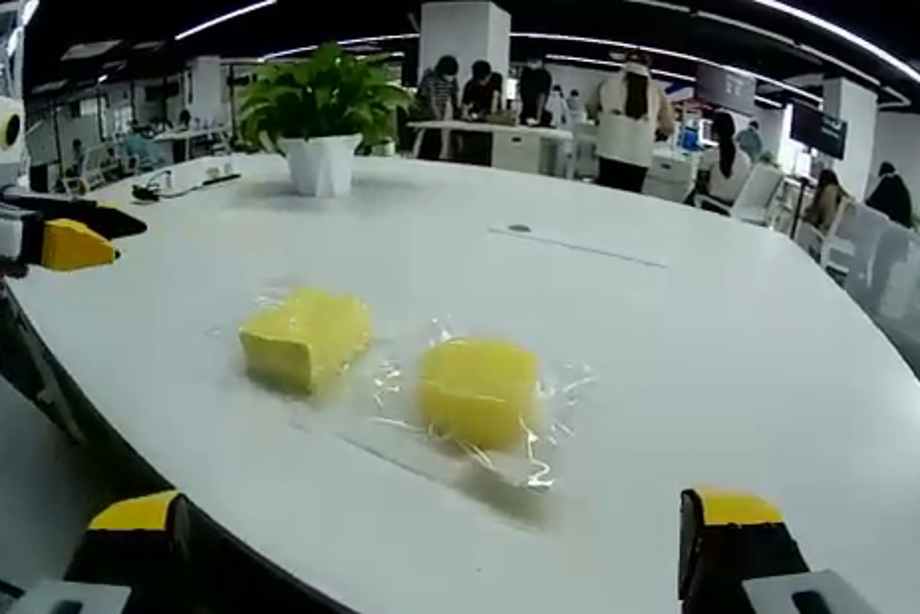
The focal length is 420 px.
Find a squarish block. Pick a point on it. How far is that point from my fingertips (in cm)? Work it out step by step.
Where the fingertips would meet: pixel (472, 485), depth ≈ 12.8 cm
Squarish block: pixel (306, 336), depth ≈ 29.6 cm
Forward = object depth - fingertip depth = 29.6 - 12.8 = 16.8 cm
Right of the fingertips ≈ -10.6 cm
Down from the fingertips ≈ -3.9 cm
Distance = sqrt(forward^2 + right^2 + down^2) = sqrt(16.8^2 + (-10.6)^2 + (-3.9)^2) = 20.2 cm
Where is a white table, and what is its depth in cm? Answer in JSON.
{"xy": [732, 384], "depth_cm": 31.3}
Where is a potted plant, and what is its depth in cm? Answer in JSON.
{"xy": [326, 100], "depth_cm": 71.5}
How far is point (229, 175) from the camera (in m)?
1.078
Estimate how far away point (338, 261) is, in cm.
52.9
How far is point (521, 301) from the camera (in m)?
0.444
